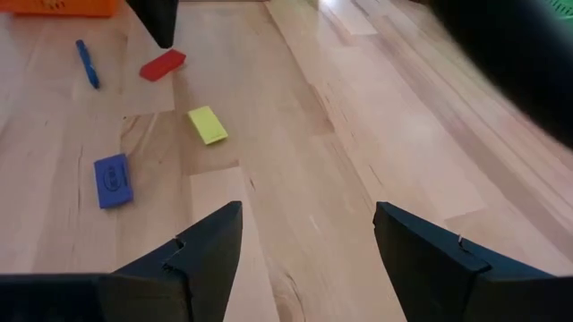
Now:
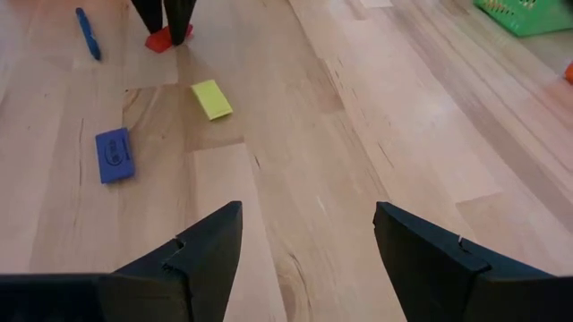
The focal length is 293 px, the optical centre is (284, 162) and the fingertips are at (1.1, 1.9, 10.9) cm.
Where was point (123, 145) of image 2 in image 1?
[121, 171]
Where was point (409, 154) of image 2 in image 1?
[398, 173]
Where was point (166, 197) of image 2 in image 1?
[164, 221]
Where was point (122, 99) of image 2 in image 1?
[120, 126]
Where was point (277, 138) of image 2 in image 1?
[271, 161]
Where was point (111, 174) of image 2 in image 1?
[109, 200]
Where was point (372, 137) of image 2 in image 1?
[363, 158]
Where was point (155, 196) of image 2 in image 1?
[153, 220]
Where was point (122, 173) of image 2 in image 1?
[120, 199]
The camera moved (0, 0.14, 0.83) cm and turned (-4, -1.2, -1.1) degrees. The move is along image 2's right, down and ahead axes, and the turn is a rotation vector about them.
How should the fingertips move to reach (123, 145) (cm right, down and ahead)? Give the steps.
Match in image 1: (121, 171)
Lens distortion: small
With the camera's turn undone = (121, 171) rotated by (4, 1.2, 1.1) degrees = (129, 148)
Disparity in x = 129 - 123 = 6 px, too small to triangulate
Depth ≈ 21.1 cm
Right of the camera = (x - centre x) × depth / focal length = (123 - 284) × 21.1 / 293 = -11.6 cm
Down from the camera = (y - centre y) × depth / focal length = (145 - 162) × 21.1 / 293 = -1.2 cm
From the fingertips = (right, down, depth) - fingertips = (-11.6, -1.2, 21.1) - (1.1, 1.9, 10.9) = (-12.7, -3.1, 10.2) cm
Is that point where the fingertips would close? no
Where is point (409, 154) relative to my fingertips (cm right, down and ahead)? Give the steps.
Match in image 1: (398, 173)
Lens distortion: small
With the camera's turn undone = (398, 173) rotated by (4, 1.2, 1.1) degrees = (405, 155)
Disparity in x = 405 - 409 = -4 px, too small to triangulate
Depth ≈ 23.6 cm
Right of the camera = (x - centre x) × depth / focal length = (409 - 284) × 23.6 / 293 = 10.1 cm
Down from the camera = (y - centre y) × depth / focal length = (154 - 162) × 23.6 / 293 = -0.6 cm
From the fingertips = (right, down, depth) - fingertips = (10.1, -0.6, 23.6) - (1.1, 1.9, 10.9) = (9.0, -2.5, 12.7) cm
Is that point where the fingertips would close? no
